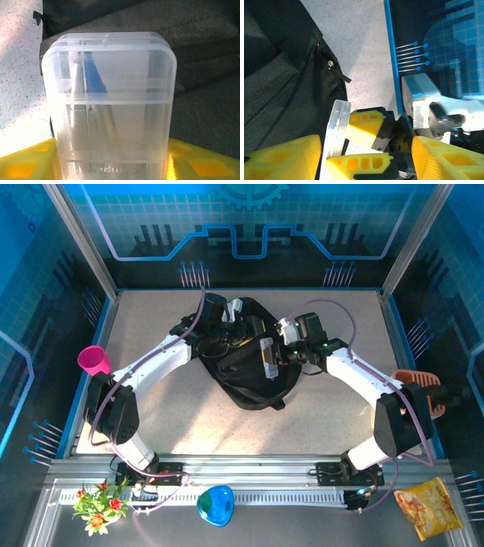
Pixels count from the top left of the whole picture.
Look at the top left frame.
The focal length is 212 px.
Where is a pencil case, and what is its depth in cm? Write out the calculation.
Pixel: (109, 106)
Opposite edges: (50, 115), (170, 115)
Size in pixels = 170 - 50 = 120 px
Actual size ≈ 4.0 cm
Depth = focal length * actual size / size in pixels = 212 * 4.0 / 120 = 7.1 cm
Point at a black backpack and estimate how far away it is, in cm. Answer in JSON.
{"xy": [195, 36], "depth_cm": 15.5}
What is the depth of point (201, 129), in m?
0.159
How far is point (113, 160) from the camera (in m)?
0.076
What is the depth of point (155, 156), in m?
0.075
